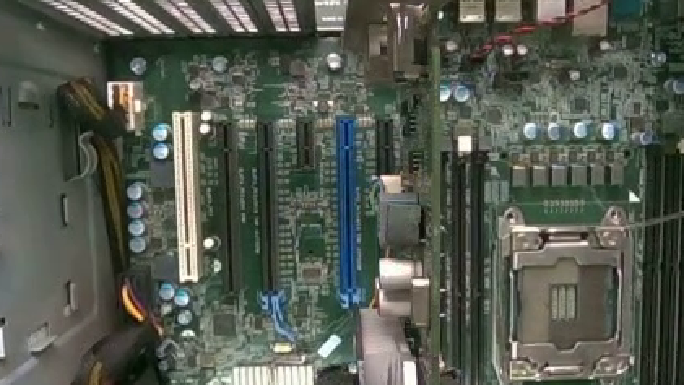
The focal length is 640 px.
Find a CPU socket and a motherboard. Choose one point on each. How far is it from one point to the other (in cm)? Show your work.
CPU socket: pixel (564, 283), depth ~ 34.1 cm
Motherboard: pixel (574, 134), depth ~ 33.1 cm
Gap in the image plane ~ 7.9 cm
Depth gap = 34.1 - 33.1 = 1.0 cm
Total distance = sqrt(gap in the image plane**2 + depth gap**2) = sqrt(7.9**2 + 1.0**2) = 8.0 cm
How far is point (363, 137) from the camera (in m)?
0.33
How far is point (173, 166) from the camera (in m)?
0.33
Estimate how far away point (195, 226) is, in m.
0.32
